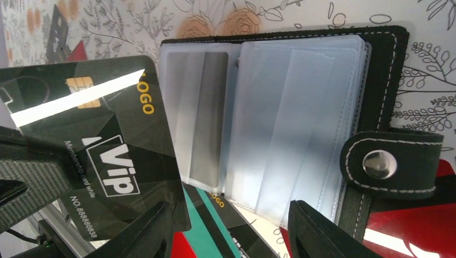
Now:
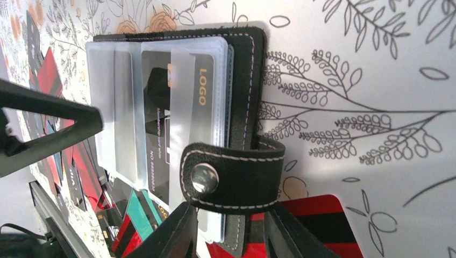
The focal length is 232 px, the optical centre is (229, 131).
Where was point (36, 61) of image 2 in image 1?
[59, 54]
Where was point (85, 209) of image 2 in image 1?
hidden
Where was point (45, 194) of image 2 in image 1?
hidden
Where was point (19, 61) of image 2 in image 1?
[30, 55]
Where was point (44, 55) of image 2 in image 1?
[71, 48]
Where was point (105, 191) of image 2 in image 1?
hidden
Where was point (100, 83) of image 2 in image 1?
[164, 71]
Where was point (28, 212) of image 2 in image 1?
hidden
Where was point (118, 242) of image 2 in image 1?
hidden
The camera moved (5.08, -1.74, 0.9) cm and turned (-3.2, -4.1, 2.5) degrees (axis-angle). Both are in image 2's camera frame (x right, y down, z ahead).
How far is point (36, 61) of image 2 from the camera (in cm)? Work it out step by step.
In image 1: (59, 54)
Lens distortion: small
Corrected for the turn = (59, 54) rotated by (3.2, 4.1, -2.5) degrees = (77, 50)
Shift in x = 77 - 36 = 41 px
Pixels from centre = 77 - 229 = -152 px
Depth = (focal length * move right - pixels from centre * move ahead) / shift = (232 * 5.08 - (-152) * 0.9) / 41 = (1178.56 - (-136.8)) / 41 = 1315.36 / 41 = 32.1 cm
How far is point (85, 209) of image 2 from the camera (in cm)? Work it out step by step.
In image 1: hidden, so can't triangulate
Depth by eye ≈ 30.2 cm
